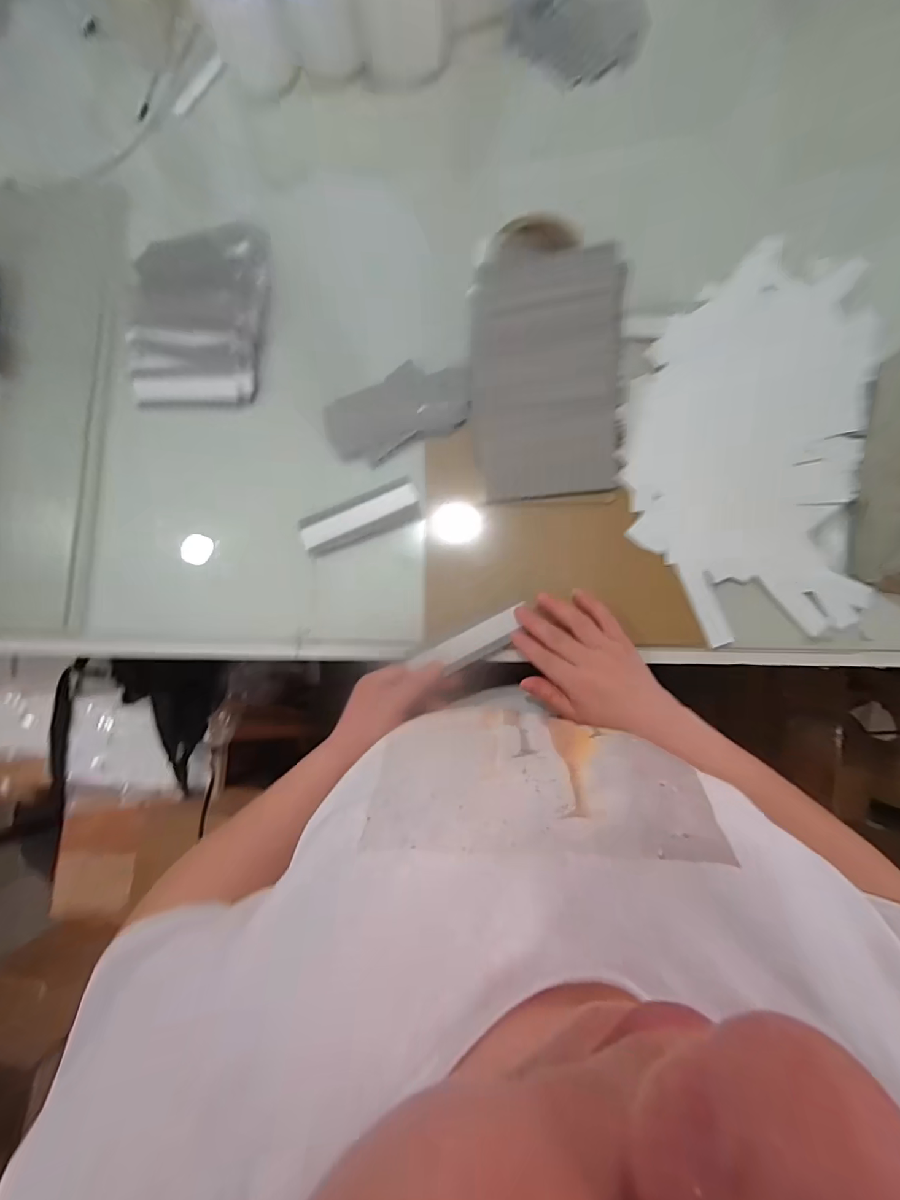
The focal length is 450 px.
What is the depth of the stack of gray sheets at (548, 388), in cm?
41.3
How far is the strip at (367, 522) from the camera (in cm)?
47.5
